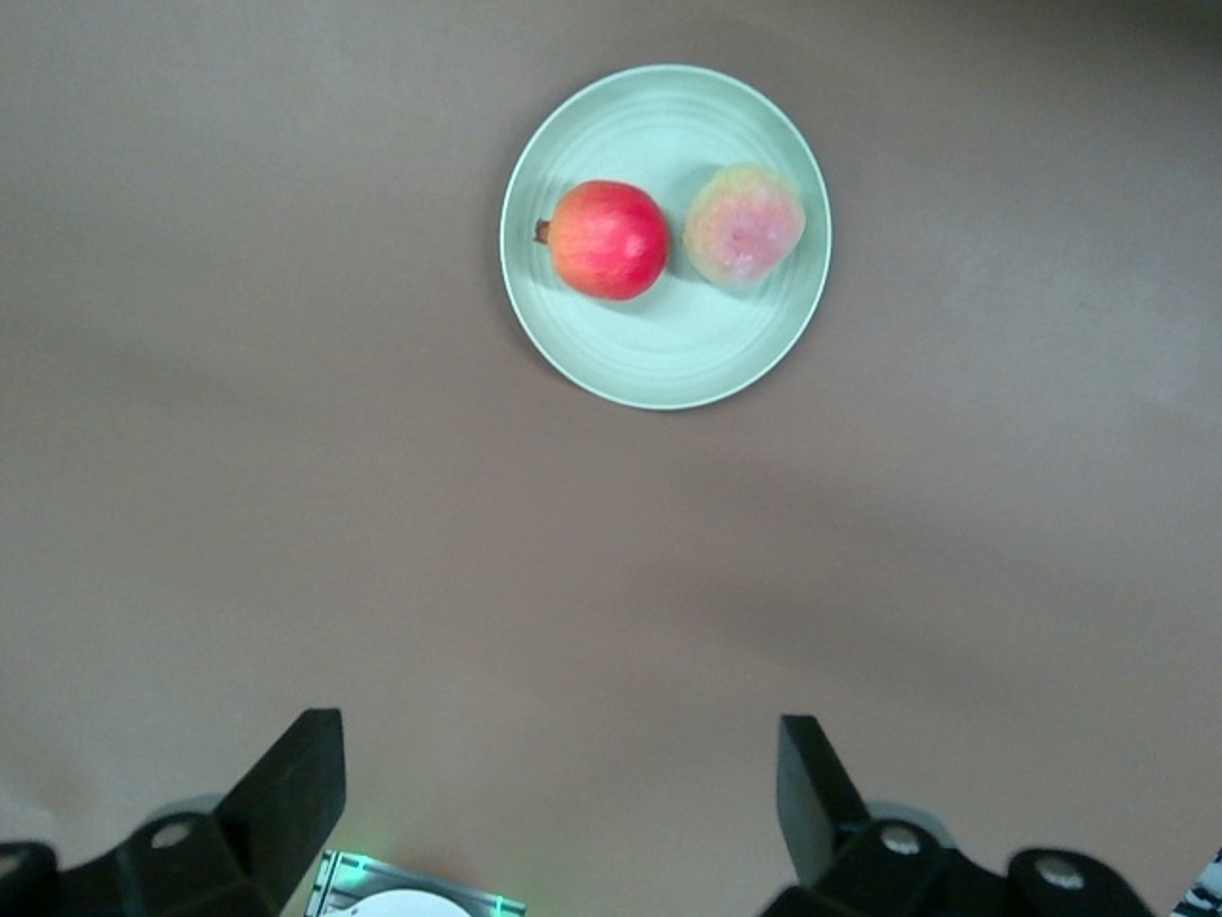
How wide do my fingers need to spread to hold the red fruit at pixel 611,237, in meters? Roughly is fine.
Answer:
0.08m.
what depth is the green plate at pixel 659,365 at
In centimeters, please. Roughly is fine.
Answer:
54cm.
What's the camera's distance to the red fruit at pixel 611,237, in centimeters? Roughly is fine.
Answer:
45cm.
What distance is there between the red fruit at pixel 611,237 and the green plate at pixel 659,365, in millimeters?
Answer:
121mm.
